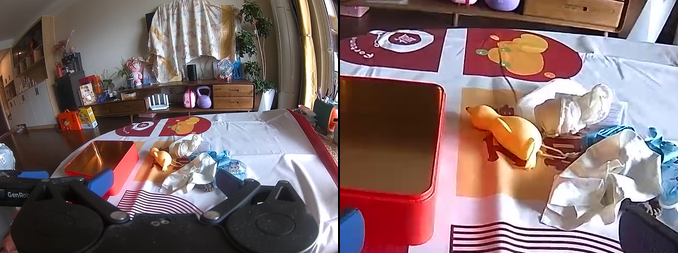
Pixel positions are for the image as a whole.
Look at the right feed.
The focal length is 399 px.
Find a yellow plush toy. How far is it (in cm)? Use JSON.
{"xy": [510, 134], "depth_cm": 45.0}
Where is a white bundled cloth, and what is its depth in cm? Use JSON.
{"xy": [574, 105], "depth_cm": 47.0}
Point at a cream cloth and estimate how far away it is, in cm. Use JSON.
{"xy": [602, 181], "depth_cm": 39.6}
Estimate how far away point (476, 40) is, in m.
0.725
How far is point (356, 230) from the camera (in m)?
0.122
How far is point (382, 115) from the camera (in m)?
0.471
